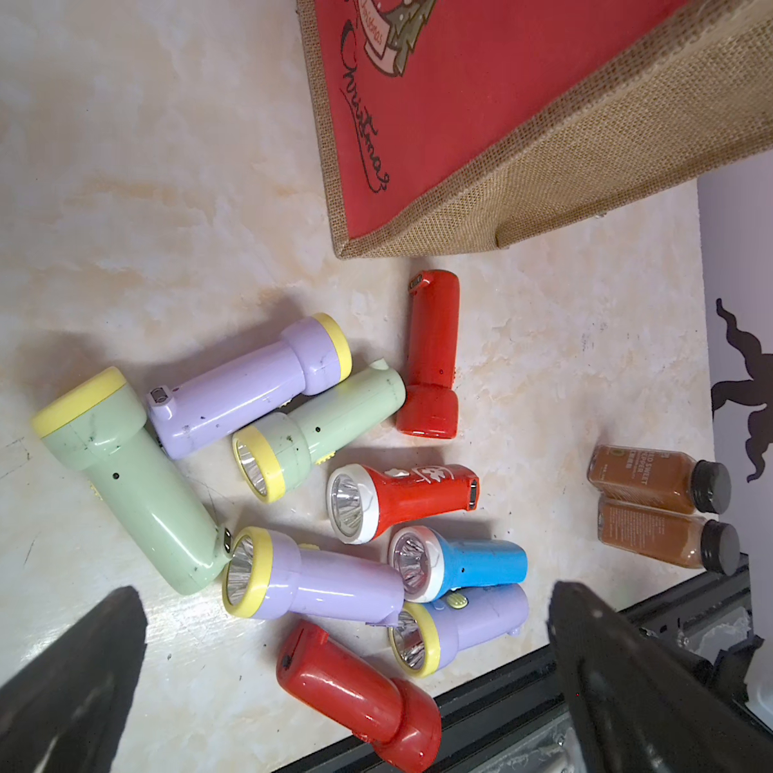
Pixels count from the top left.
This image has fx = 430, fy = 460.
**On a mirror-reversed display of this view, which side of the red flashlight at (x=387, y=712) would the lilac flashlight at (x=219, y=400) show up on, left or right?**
right

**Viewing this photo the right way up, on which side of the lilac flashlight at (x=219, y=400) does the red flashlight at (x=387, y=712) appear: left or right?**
right

